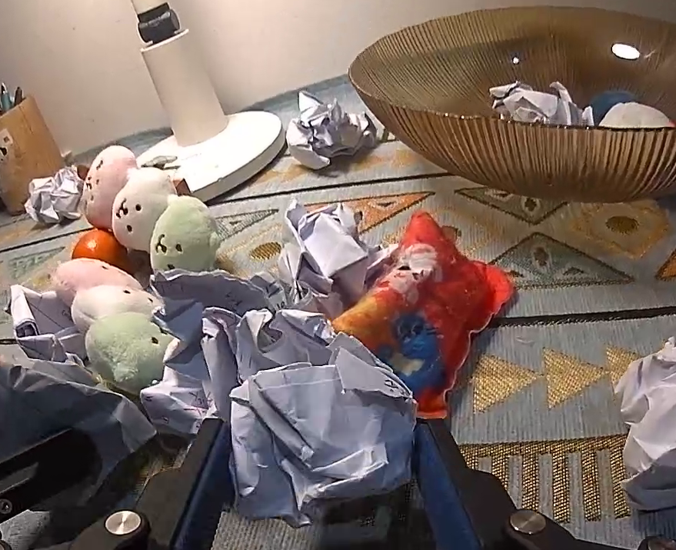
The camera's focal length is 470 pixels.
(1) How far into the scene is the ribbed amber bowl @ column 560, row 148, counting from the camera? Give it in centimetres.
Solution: 16.8 cm
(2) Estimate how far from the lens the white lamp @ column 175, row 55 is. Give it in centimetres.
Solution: 35.1 cm
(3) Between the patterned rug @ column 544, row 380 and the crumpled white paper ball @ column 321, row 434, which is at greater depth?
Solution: The patterned rug
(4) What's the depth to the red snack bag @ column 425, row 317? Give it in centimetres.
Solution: 16.9 cm
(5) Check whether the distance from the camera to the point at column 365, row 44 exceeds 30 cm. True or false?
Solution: True
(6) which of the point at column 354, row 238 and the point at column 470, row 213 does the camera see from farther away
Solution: The point at column 470, row 213
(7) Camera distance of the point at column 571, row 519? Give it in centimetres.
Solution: 12.1 cm
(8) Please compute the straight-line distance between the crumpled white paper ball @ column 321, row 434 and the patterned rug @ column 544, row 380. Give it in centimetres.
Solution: 10.0 cm
